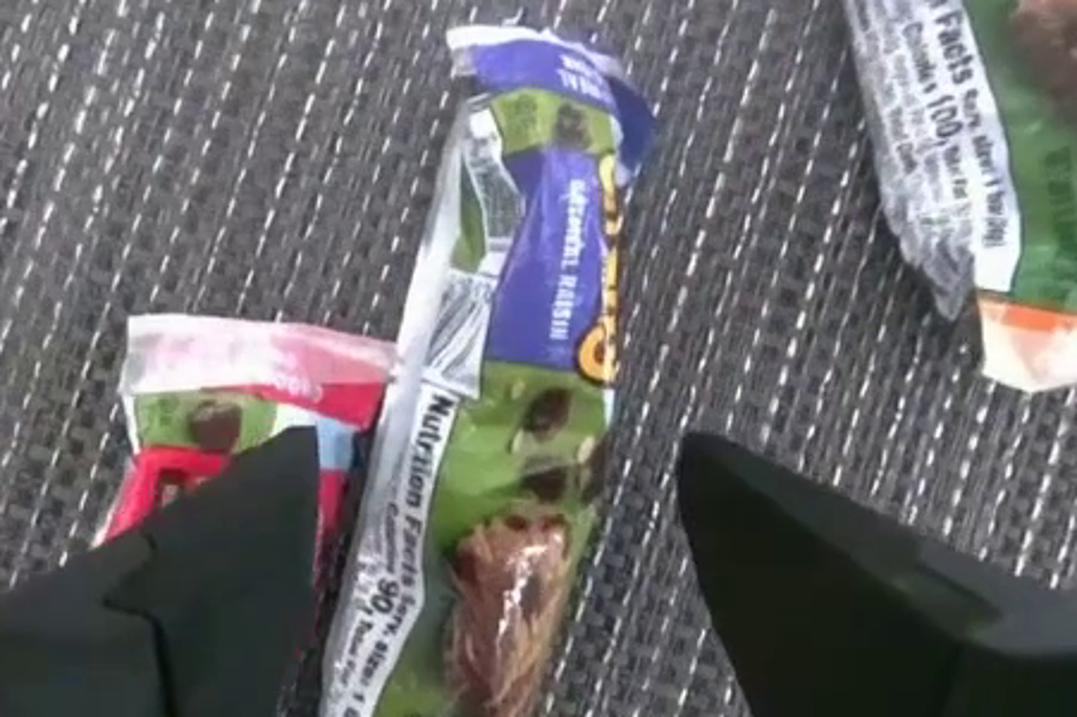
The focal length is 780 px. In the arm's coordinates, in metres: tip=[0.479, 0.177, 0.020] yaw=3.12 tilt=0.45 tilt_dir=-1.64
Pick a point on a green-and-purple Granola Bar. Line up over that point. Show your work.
Green-and-purple Granola Bar: at (507, 517)
Where the gripper would land: (507, 481)
Error right in the picture ≈ -0.001 m
Error up in the picture ≈ -0.005 m
Picture right, in the arm's axes = (cos(yaw), sin(yaw)) = (cos(3.12), sin(3.12)) = (-1.000, 0.022)
Picture up, in the arm's axes = (-sin(yaw), cos(yaw)) = (-0.022, -1.000)
Move = error right × picture right + error up × picture up = -0.001 × (-1.000, 0.022) + (-0.005) × (-0.022, -1.000) = (0.001, 0.005) m
Target = tip + move = (0.479, 0.177) + (0.001, 0.005) = (0.480, 0.182) m
Length of the move = √(0.001² + 0.005²) = 0.005 m
Lined up already (within 0.02 m)? 0.005 < 0.02, so yes
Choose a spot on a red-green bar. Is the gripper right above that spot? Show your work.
Red-green bar: at (220, 395)
Where the gripper would land: (507, 481)
Error right in the picture ≈ -0.041 m
Error up in the picture ≈ 0.011 m
Picture right, in the arm's axes = (cos(yaw), sin(yaw)) = (cos(3.12), sin(3.12)) = (-1.000, 0.022)
Picture up, in the arm's axes = (-sin(yaw), cos(yaw)) = (-0.022, -1.000)
Move = error right × picture right + error up × picture up = -0.041 × (-1.000, 0.022) + 0.011 × (-0.022, -1.000) = (0.041, -0.012) m
Target = tip + move = (0.479, 0.177) + (0.041, -0.012) = (0.520, 0.165) m
Length of the move = √(0.041² + (-0.012)²) = 0.043 m
Lined up (within 0.02 m)? 0.043 ≥ 0.02, so no
